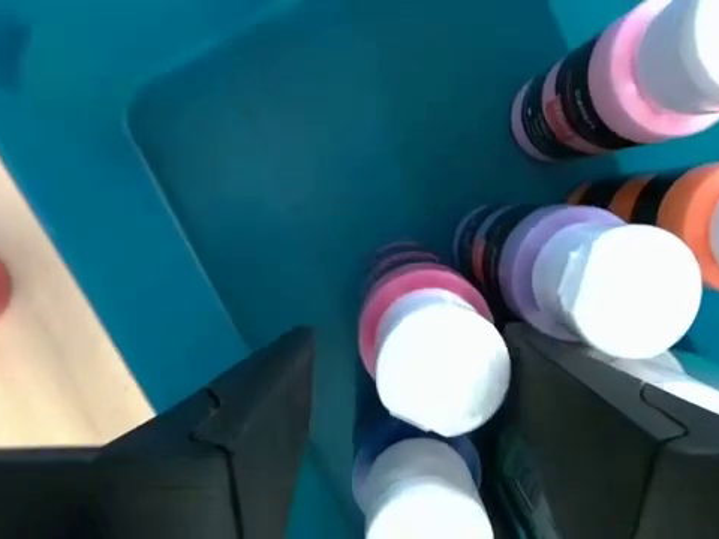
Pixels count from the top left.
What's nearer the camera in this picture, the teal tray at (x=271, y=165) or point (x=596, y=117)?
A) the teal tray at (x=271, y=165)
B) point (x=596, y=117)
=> B
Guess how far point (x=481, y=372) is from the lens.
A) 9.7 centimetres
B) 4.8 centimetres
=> A
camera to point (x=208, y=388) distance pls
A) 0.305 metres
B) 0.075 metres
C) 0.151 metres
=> B
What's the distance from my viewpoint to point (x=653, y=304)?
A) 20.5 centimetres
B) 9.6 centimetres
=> B
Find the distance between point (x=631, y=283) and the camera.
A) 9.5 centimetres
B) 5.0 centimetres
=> A
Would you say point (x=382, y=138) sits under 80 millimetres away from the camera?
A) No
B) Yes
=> A
